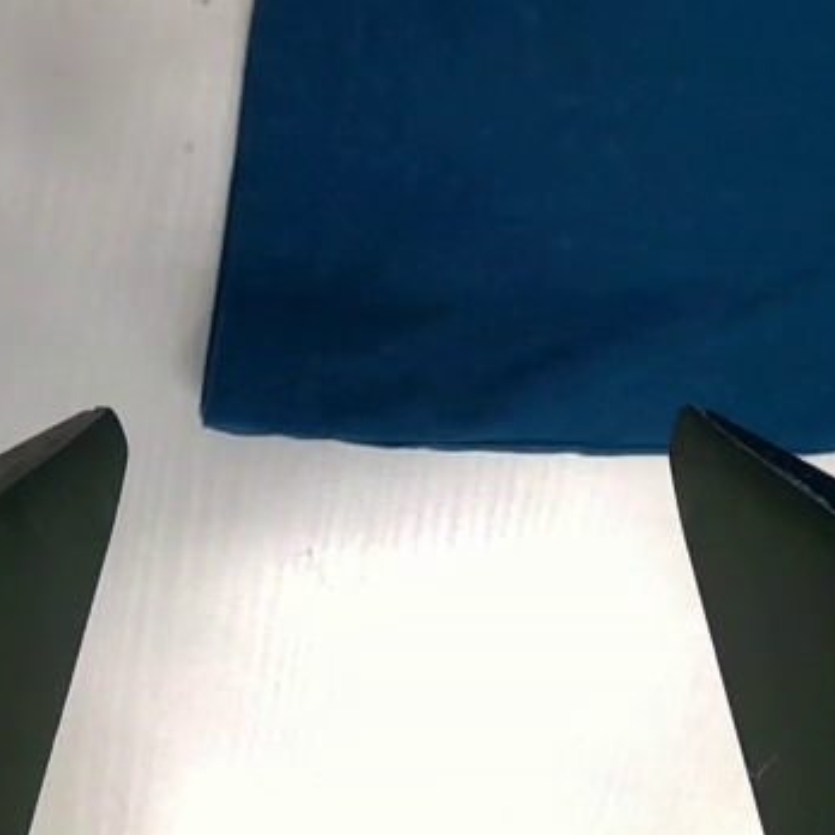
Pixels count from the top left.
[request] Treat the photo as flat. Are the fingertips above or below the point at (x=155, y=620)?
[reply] Above
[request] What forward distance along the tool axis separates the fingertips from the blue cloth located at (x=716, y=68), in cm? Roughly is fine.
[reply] Around 11 cm
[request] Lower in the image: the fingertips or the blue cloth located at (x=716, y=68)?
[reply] The fingertips
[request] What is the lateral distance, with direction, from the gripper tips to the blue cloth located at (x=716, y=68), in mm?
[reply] Right: 77 mm
